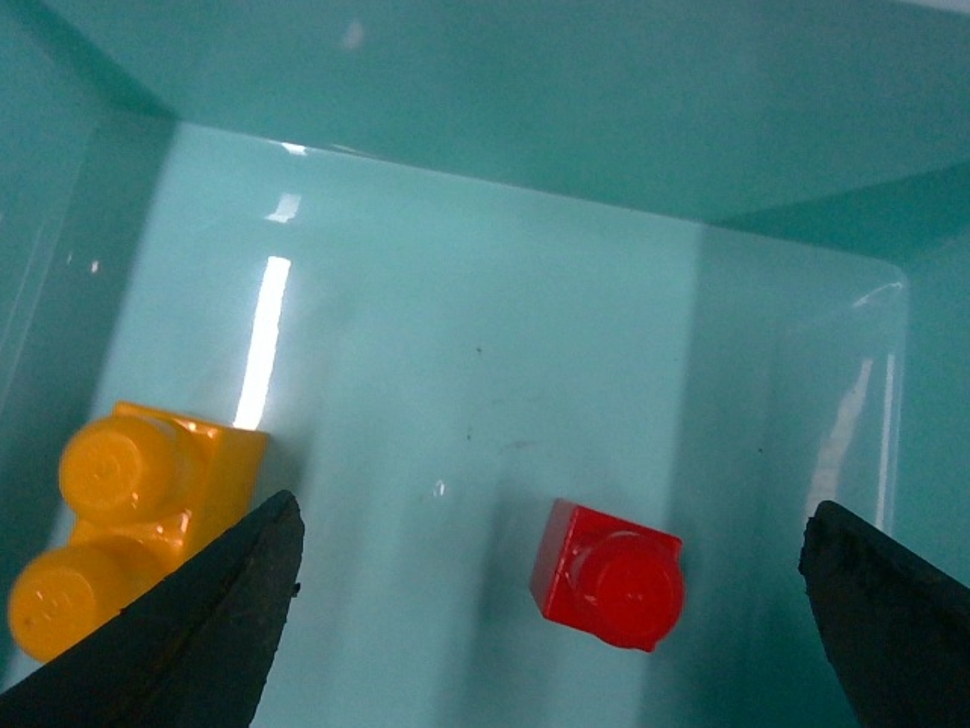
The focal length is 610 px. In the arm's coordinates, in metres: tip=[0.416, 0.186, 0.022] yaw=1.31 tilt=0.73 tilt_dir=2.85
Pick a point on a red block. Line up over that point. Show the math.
Red block: at (611, 575)
Spot straight below the gripper: (514, 511)
Gap right in the image ≈ 0.020 m
Gap up in the image ≈ -0.013 m
Image right, in the arm's axes = (cos(yaw), sin(yaw)) = (cos(1.31), sin(1.31)) = (0.258, 0.966)
Image up, in the arm's axes = (-sin(yaw), cos(yaw)) = (-0.966, 0.258)
Move = gap right × image right + gap up × image up = 0.020 × (0.258, 0.966) + (-0.013) × (-0.966, 0.258) = (0.018, 0.016) m
New position = tip + move = (0.416, 0.186) + (0.018, 0.016) = (0.434, 0.202) m
Distance to move = √(0.018² + 0.016²) = 0.024 m
Lined up before moving (within 0.02 m)? 0.024 ≥ 0.02, so no
